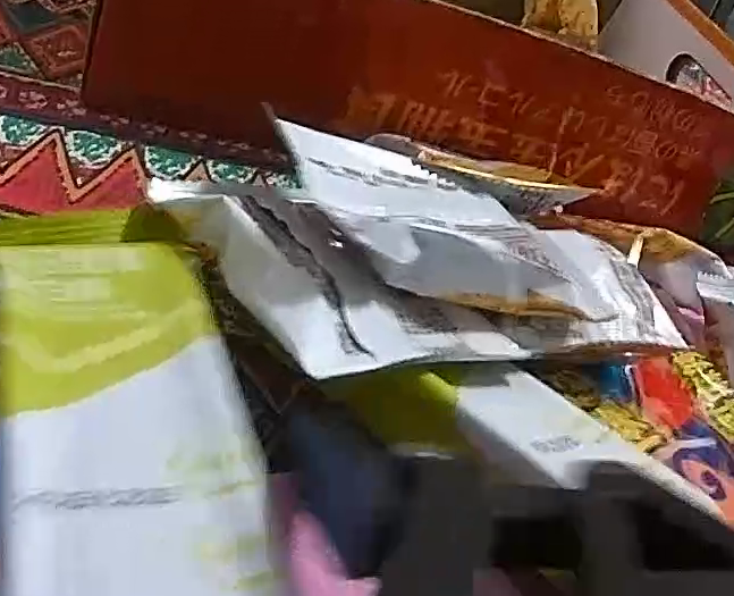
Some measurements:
### From where the camera sits, does pixel 505,420 lie nearer than pixel 428,565?
[A] Yes
[B] No
[B] No

### How much distance separates the camera from pixel 297,43?
[A] 870 millimeters
[B] 261 millimeters
[C] 143 millimeters
[D] 476 millimeters
[B] 261 millimeters

### Give me the depth of pixel 718,109.
[A] 212 millimeters
[B] 307 millimeters
[B] 307 millimeters

